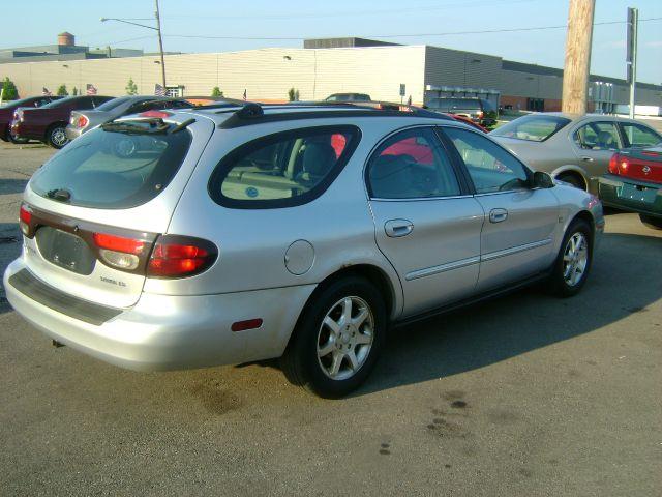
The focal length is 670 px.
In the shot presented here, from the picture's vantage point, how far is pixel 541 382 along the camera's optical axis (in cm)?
420

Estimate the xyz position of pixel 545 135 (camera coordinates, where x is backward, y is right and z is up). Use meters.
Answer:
(-9.86, 3.16, 1.67)

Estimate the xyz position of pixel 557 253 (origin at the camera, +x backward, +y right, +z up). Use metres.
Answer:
(-5.55, 1.87, -0.04)

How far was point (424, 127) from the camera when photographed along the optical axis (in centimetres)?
451

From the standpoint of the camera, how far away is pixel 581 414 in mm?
3793

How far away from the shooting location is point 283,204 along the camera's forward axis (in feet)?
11.5

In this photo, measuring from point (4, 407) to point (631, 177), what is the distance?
7578mm

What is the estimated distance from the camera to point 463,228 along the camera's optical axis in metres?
4.43

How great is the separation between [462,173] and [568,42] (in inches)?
413

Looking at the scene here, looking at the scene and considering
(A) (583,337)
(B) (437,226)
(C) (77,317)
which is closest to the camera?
(C) (77,317)

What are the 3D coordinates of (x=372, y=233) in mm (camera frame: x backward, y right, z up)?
(-3824, 239, 86)

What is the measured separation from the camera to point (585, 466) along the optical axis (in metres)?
3.26

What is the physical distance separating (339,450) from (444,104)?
33982 mm

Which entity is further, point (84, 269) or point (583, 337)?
point (583, 337)

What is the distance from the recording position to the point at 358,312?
393 cm

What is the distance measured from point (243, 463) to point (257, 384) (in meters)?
0.87

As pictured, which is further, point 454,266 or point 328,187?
point 454,266

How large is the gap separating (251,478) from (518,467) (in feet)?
4.21

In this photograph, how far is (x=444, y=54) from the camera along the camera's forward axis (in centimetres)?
5822

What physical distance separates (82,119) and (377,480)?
1485cm

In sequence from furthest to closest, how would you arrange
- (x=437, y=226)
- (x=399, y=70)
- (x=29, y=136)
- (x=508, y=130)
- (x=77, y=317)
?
(x=399, y=70)
(x=29, y=136)
(x=508, y=130)
(x=437, y=226)
(x=77, y=317)

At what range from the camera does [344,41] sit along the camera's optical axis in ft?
225

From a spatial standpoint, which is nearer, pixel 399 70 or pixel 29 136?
pixel 29 136
